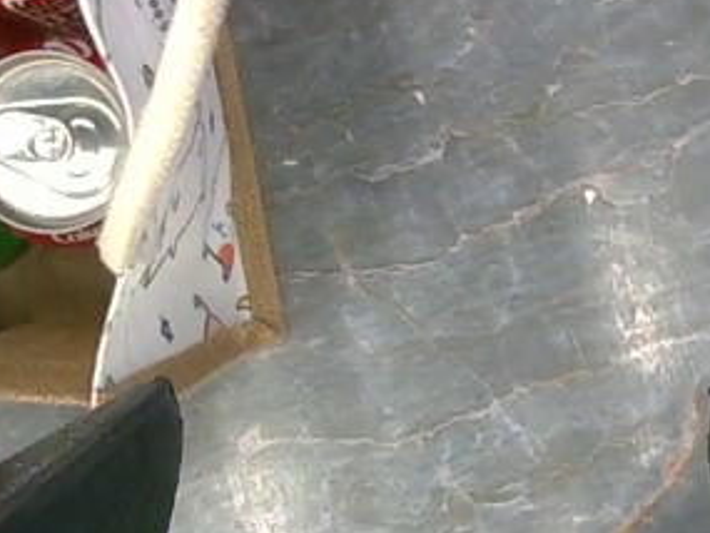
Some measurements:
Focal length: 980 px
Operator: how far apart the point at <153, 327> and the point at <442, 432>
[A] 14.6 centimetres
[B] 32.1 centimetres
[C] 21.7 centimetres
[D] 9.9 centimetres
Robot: [A]
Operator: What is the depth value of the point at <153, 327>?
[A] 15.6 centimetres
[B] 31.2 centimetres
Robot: [B]
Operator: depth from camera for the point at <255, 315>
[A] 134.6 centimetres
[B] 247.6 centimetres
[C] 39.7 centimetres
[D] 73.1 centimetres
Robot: [C]
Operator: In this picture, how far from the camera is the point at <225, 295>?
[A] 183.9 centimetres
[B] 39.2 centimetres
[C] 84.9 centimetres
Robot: [B]
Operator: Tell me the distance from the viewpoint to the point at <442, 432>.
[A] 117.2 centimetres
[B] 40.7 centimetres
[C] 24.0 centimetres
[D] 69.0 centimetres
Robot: [B]
